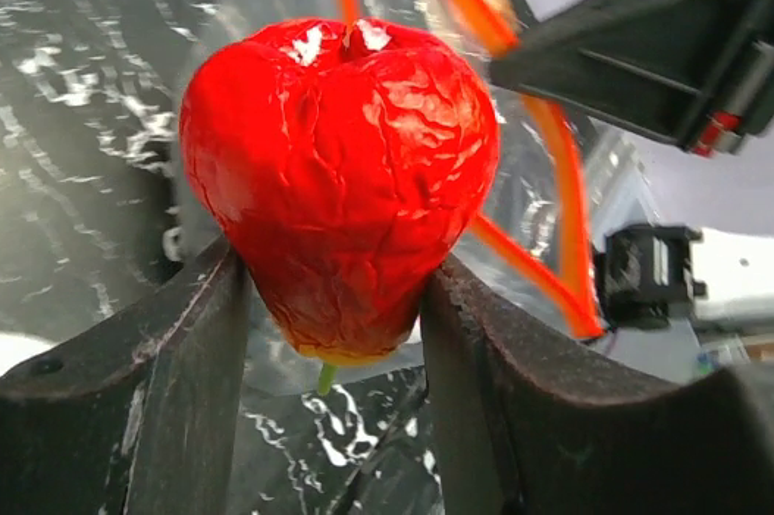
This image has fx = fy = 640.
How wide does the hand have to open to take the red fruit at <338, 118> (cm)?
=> 5.2
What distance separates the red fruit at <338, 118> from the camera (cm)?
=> 9.8
